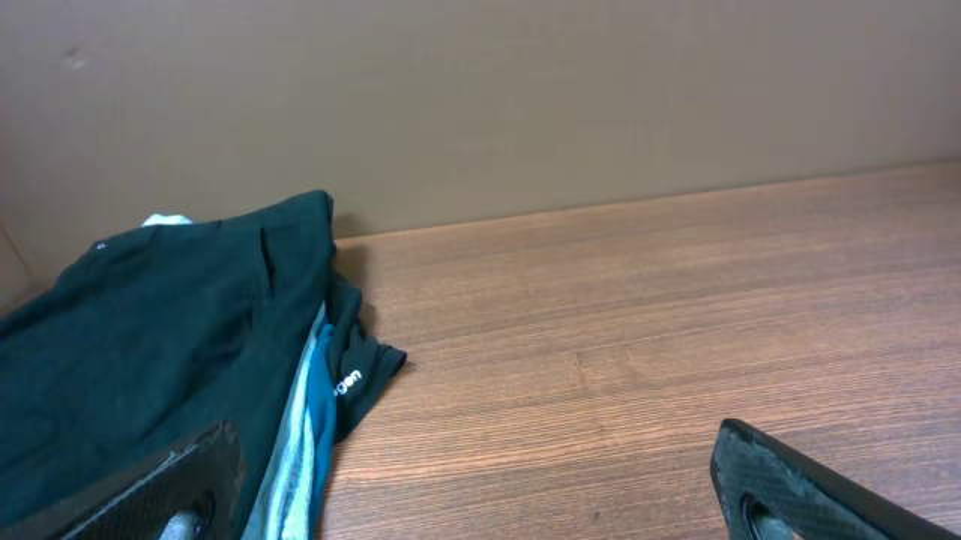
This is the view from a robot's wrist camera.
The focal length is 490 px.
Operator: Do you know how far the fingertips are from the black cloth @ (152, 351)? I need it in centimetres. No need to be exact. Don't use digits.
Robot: thirty-five centimetres
